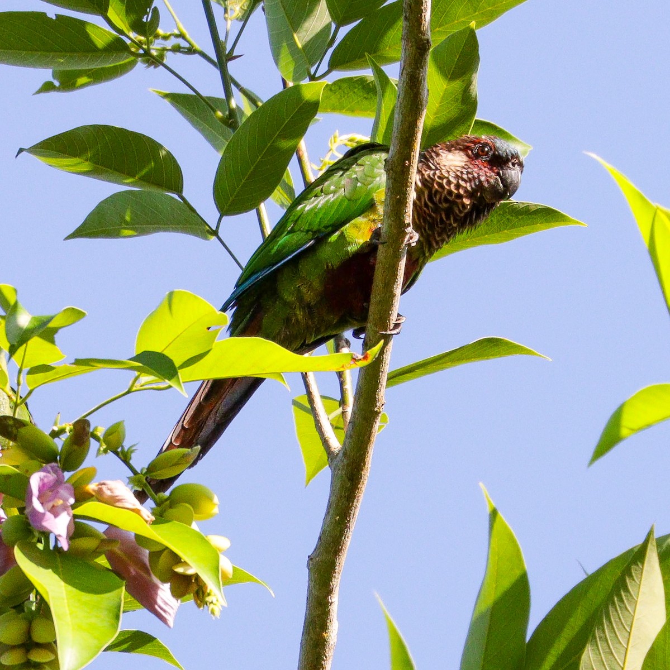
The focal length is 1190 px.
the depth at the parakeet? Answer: About 518 mm.
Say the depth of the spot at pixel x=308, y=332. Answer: About 538 mm.
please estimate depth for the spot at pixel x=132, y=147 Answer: About 450 mm.
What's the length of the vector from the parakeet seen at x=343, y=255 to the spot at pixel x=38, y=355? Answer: About 200 mm.
